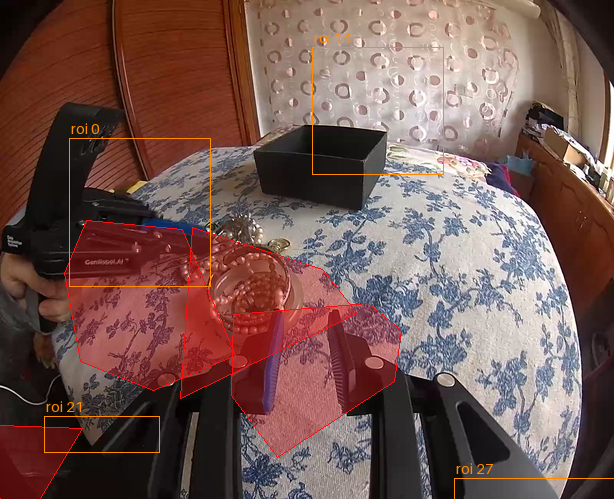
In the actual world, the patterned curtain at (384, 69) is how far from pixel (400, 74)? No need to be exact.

14 centimeters

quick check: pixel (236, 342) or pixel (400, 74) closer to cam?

pixel (236, 342)

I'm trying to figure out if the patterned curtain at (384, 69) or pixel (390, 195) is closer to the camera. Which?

pixel (390, 195)

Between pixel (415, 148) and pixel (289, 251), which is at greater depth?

pixel (415, 148)

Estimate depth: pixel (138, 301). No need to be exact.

18 centimeters

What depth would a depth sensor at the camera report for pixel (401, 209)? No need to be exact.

24 centimeters

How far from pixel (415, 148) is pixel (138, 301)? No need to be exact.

141 centimeters

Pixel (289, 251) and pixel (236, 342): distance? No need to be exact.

9 centimeters

